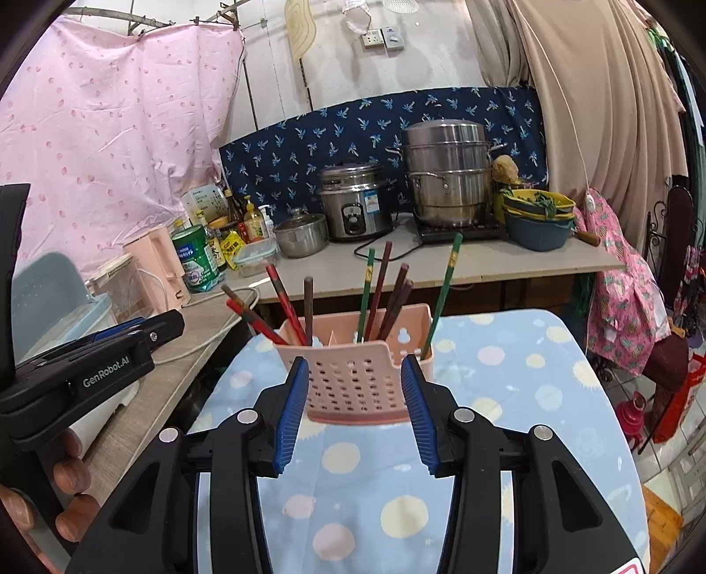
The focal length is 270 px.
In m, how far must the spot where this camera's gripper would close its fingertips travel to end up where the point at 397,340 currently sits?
0.229

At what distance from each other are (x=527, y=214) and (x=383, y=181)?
483mm

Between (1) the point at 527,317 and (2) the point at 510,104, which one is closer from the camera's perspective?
(1) the point at 527,317

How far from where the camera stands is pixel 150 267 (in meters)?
0.567

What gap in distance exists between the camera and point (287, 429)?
3.14 inches

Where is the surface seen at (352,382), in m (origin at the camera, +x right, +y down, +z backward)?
(-0.002, 0.101, -0.313)

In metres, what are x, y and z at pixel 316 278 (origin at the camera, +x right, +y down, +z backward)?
(-0.103, -0.049, -0.725)

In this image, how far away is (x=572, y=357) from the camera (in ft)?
1.118

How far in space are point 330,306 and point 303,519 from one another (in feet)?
1.743

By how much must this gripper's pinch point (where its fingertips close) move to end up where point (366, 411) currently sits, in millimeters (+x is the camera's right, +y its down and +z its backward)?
(14, 115, -210)

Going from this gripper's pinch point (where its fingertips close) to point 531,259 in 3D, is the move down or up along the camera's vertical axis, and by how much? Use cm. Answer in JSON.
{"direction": "up", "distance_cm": 13.6}

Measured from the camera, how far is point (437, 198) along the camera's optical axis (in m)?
0.726

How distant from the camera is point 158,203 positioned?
28.99 inches

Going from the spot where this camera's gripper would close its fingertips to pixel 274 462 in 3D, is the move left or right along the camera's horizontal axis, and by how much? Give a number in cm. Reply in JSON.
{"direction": "left", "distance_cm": 2.3}

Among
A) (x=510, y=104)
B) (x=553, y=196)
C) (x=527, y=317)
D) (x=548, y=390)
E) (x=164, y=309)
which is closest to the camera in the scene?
(x=548, y=390)

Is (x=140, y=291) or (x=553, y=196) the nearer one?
(x=140, y=291)

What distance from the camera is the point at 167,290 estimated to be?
624 mm

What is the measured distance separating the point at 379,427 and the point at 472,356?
19.2 centimetres

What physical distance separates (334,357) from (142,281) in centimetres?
57.4

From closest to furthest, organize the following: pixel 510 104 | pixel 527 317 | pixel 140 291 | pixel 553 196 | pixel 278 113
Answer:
pixel 527 317, pixel 140 291, pixel 553 196, pixel 510 104, pixel 278 113

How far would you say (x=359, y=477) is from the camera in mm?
278

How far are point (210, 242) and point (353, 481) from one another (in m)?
0.912

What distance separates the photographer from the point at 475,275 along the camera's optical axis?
0.590 meters

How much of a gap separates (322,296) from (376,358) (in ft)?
1.282

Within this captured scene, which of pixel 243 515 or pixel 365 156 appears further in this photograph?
pixel 365 156

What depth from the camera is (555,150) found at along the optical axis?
2.387 ft

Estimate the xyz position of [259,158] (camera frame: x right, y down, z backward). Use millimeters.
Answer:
(-425, -617, -1059)
